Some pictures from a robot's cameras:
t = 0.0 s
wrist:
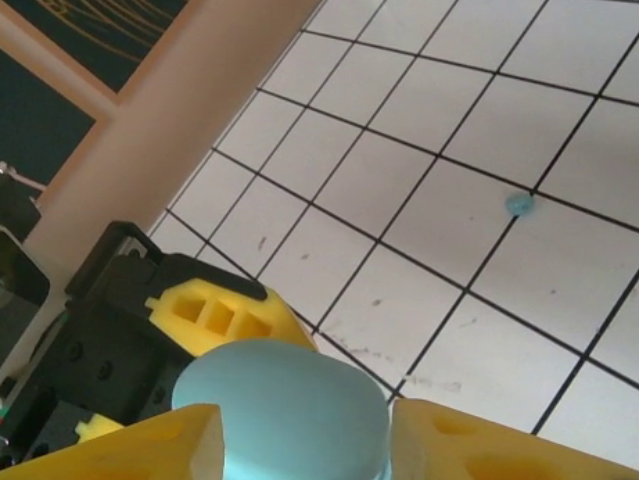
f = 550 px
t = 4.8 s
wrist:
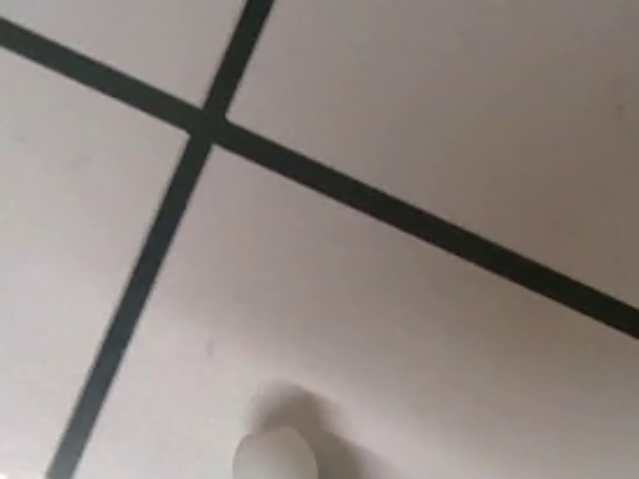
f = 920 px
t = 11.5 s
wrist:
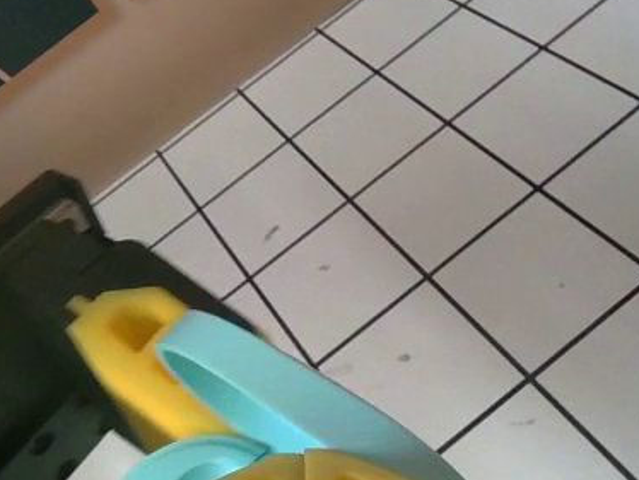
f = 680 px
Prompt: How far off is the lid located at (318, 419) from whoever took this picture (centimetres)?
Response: 9.9

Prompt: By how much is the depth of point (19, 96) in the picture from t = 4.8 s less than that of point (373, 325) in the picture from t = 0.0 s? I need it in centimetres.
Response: 34.8

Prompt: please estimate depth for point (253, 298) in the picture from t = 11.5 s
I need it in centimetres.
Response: 51.7

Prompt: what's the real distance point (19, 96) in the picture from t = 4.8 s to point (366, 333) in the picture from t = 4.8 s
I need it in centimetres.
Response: 6.1

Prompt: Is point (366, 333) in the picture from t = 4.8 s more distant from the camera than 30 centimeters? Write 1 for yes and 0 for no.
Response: 0

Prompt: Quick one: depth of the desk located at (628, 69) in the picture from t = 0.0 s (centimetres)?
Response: 46.3

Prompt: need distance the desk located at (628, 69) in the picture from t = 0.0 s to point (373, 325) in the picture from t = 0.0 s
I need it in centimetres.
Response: 30.3

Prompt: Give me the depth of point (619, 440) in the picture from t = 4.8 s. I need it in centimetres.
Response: 13.3

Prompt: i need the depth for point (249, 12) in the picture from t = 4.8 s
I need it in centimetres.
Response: 12.8

